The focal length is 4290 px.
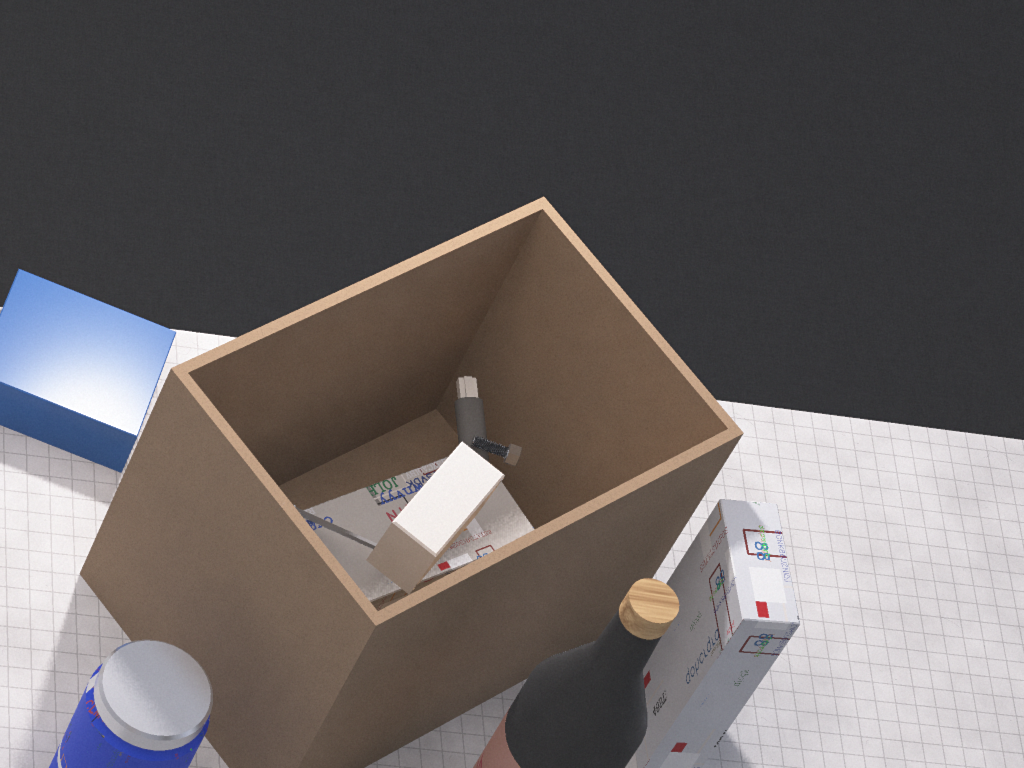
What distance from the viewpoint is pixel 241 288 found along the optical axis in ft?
12.167

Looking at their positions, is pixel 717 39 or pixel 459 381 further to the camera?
pixel 717 39

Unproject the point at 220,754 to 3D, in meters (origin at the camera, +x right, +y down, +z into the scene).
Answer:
(-0.178, 0.226, 2.616)

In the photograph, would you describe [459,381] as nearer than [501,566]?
No

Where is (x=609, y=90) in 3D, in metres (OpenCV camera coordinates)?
(0.091, -0.273, 3.992)

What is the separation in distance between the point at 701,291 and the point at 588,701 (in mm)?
1459

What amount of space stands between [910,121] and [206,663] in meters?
1.665

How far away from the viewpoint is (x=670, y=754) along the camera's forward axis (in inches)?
106.10

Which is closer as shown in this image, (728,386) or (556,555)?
(556,555)

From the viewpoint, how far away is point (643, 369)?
2650 millimetres

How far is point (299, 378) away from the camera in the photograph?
262.4 cm

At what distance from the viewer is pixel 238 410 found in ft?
8.529

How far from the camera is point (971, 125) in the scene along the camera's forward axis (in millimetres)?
4122

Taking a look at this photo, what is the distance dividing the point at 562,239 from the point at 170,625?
0.341m

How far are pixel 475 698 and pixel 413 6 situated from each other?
140.1cm

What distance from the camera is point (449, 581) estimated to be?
2472mm

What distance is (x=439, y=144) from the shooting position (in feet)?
12.739
